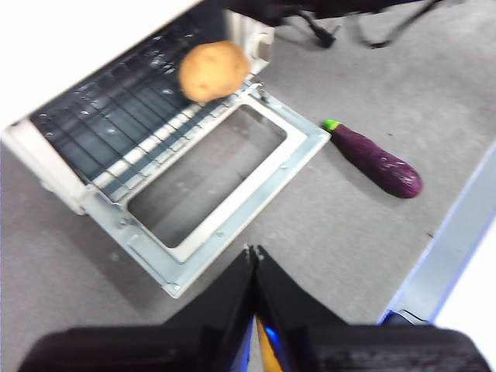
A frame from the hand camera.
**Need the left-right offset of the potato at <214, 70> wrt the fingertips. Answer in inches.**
1.8 inches left

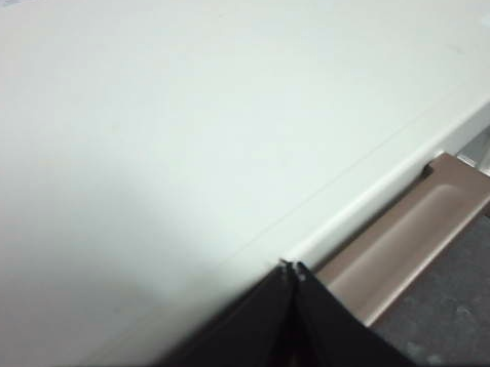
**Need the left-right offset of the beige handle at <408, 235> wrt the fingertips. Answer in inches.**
1.6 inches right

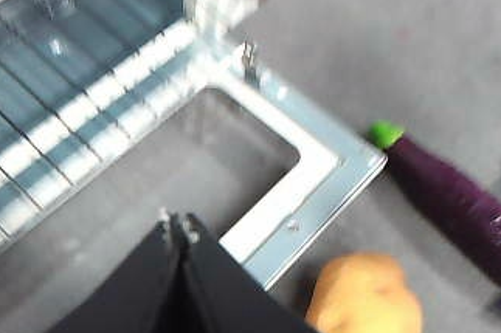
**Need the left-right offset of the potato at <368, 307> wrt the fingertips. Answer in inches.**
4.1 inches right

